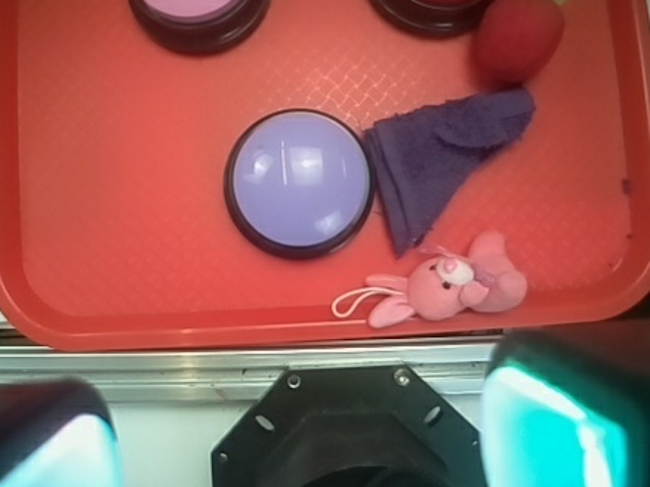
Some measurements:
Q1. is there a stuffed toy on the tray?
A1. yes, there is

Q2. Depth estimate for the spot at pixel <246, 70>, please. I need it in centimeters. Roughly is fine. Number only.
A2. 29

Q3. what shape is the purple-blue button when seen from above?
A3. round, like a circle

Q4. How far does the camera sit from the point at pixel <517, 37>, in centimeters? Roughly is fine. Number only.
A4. 26

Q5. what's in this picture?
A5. a red tray holding some round domed buttons, a dark purple cloth, a pink plush bunny and a rounded red object, with parts of a robot gripper at the bottom.

